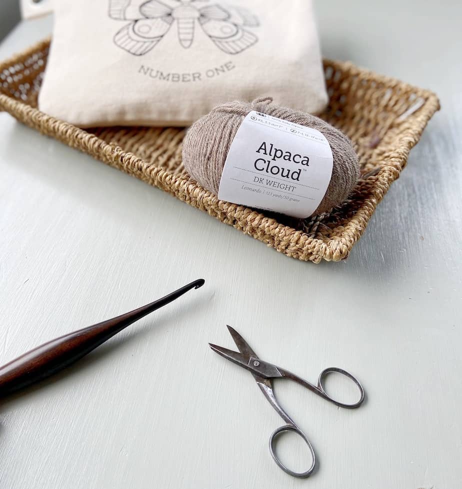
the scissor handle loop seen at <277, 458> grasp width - 2.1 cm.
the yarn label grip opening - 6.1 cm.
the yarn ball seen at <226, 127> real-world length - 10.3 cm.
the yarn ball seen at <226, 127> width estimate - 6.5 cm.
